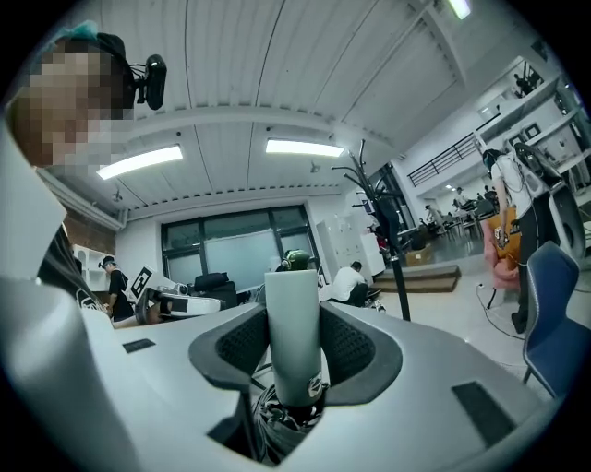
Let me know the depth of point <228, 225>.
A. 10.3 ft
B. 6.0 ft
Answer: A
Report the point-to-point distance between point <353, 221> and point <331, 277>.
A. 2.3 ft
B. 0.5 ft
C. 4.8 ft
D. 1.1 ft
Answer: C
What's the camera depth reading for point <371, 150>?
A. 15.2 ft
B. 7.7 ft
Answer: B
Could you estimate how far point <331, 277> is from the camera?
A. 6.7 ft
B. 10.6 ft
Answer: B
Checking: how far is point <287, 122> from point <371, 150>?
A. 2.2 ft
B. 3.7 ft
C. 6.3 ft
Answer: C
